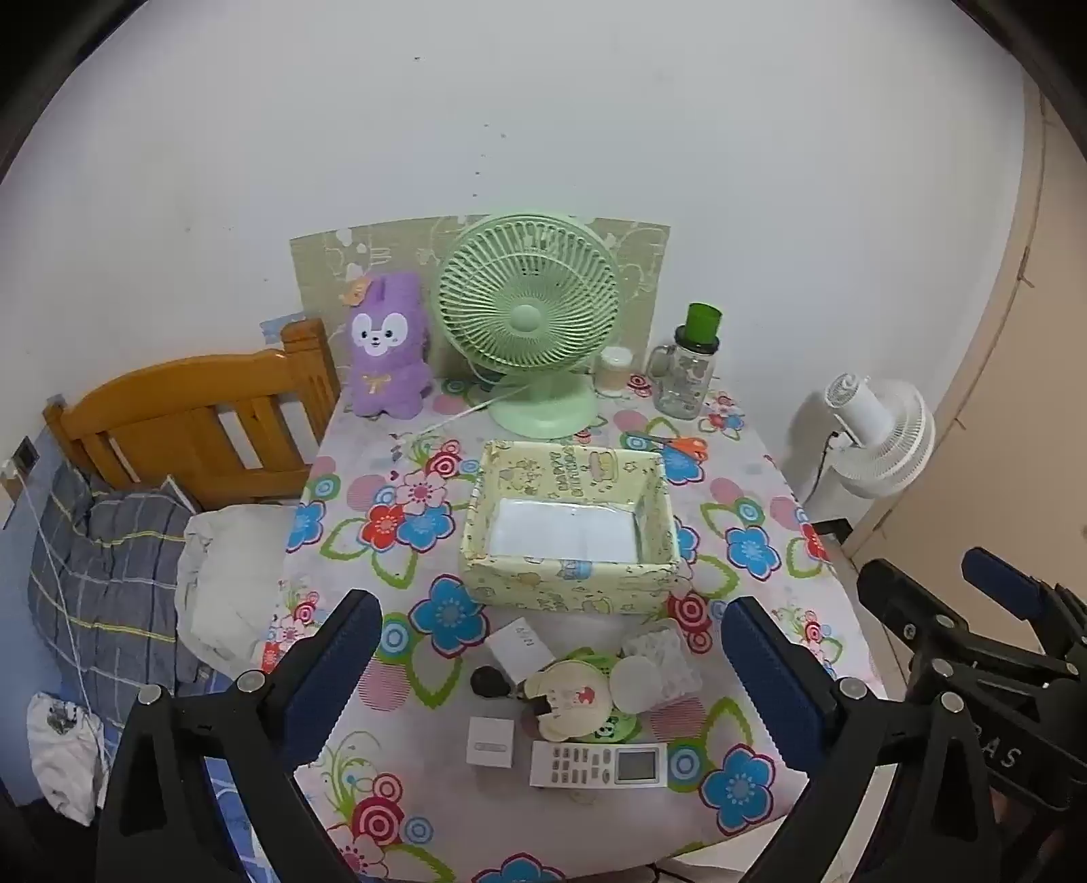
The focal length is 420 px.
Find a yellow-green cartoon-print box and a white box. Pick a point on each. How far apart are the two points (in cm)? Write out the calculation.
Yellow-green cartoon-print box: at (522, 470), depth ≈ 47.8 cm
White box: at (488, 734), depth ≈ 30.9 cm
Difference across the image ≈ 23.1 cm
Depth difference = 47.8 - 30.9 = 16.9 cm
Total distance = sqrt(difference across the image^2 + depth difference^2) = sqrt(23.1^2 + 16.9^2) = 28.6 cm
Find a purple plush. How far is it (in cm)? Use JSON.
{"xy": [390, 375], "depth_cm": 57.7}
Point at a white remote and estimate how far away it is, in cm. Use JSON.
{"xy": [568, 765], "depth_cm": 29.8}
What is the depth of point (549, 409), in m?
0.63
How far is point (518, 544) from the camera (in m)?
0.47
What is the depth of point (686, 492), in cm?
55.1
